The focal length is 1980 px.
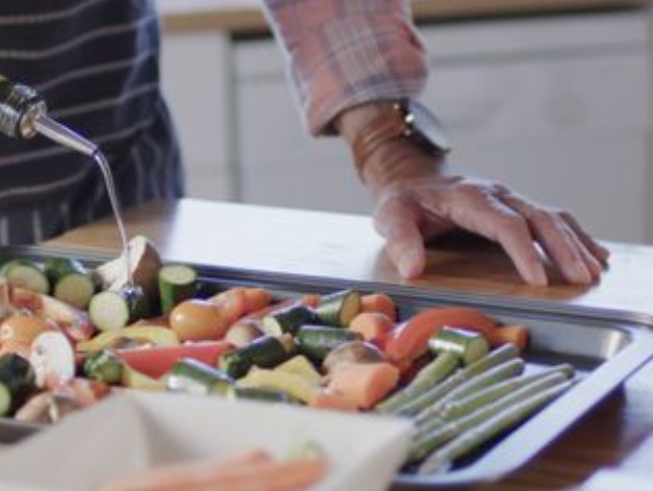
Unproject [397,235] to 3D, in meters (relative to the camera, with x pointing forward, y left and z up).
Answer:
(1.64, -0.06, 0.01)

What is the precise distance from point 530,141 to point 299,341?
6.30 feet

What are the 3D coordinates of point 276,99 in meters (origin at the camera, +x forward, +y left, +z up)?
(3.06, 0.08, 0.23)

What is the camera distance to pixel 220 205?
1852mm

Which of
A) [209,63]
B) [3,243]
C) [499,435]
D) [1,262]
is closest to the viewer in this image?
[499,435]

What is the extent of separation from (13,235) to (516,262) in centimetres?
50

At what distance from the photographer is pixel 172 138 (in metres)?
2.04

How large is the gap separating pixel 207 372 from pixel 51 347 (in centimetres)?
11

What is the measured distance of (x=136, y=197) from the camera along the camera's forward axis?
1.95 meters

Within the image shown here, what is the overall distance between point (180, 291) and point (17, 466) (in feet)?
1.74

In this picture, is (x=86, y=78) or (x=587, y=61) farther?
(x=587, y=61)

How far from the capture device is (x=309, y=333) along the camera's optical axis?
4.35 feet

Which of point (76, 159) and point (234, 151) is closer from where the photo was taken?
point (76, 159)

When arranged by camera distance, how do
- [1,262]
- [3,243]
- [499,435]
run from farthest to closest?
[3,243]
[1,262]
[499,435]

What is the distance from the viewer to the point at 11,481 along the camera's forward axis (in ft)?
2.96

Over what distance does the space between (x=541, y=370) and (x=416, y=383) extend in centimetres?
8

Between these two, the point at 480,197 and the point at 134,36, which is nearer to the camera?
the point at 480,197

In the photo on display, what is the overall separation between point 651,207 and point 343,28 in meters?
1.51

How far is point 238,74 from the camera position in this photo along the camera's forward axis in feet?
9.96

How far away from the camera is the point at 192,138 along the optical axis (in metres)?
3.04

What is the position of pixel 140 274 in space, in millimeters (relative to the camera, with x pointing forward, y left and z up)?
(1460, 137, -22)

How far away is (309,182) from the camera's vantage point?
313 cm

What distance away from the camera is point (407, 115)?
1.81 meters
